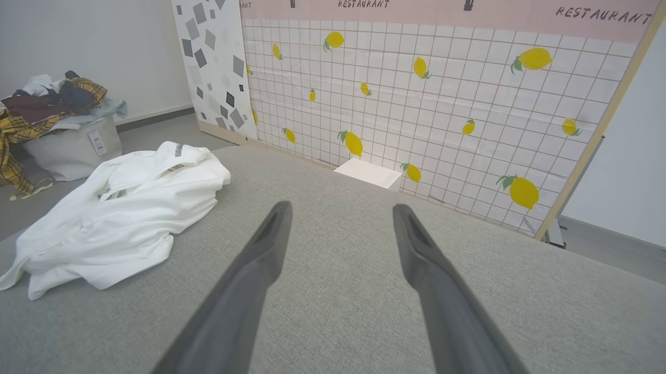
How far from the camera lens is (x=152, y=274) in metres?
0.279

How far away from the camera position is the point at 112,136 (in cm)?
121.5

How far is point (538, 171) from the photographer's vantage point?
2.310ft

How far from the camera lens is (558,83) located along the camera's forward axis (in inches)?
23.91

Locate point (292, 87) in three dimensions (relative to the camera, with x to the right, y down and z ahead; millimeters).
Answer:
(-171, -409, 1064)

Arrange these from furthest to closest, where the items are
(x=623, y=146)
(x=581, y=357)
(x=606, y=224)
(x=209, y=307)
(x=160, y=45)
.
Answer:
1. (x=160, y=45)
2. (x=606, y=224)
3. (x=623, y=146)
4. (x=581, y=357)
5. (x=209, y=307)

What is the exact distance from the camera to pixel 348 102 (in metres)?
0.948

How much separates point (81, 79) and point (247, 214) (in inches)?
50.98

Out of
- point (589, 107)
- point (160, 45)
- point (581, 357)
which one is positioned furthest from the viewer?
point (160, 45)

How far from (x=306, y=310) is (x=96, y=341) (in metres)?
0.192

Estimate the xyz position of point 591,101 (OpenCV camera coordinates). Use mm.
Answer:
(611, -200, 584)

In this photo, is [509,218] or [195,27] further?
[195,27]

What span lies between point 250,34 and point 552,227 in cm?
133.8

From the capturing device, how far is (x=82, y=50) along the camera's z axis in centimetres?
131.8

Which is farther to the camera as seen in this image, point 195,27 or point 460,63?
point 195,27

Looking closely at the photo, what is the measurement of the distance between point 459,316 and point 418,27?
0.848 metres

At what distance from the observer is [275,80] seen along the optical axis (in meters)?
1.100

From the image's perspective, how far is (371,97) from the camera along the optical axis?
0.891 m

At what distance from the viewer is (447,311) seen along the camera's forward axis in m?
0.065

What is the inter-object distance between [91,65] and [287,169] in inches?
65.57

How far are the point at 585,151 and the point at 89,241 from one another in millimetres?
976

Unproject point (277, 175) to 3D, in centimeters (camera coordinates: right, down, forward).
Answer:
(-10.3, -1.8, 47.1)

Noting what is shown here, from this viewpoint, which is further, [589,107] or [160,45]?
[160,45]
